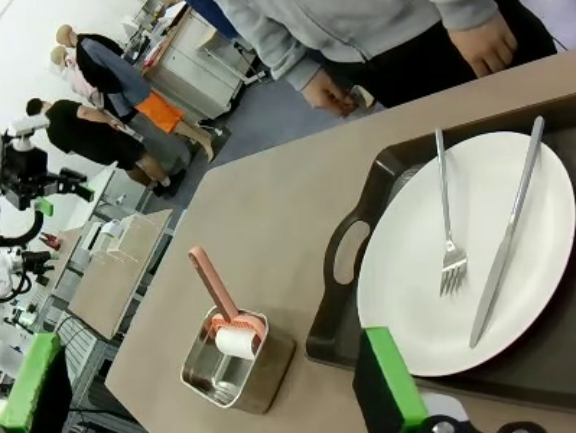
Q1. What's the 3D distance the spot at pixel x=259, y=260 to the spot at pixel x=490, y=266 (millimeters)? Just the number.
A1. 462

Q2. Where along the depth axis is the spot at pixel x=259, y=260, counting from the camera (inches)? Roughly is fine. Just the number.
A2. 34

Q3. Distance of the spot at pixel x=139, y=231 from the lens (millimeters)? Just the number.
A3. 2202

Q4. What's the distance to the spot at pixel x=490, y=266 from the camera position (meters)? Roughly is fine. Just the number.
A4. 0.46

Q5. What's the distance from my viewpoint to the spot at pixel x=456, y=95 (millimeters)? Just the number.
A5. 644

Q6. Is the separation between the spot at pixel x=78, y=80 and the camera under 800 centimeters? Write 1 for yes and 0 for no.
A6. 1

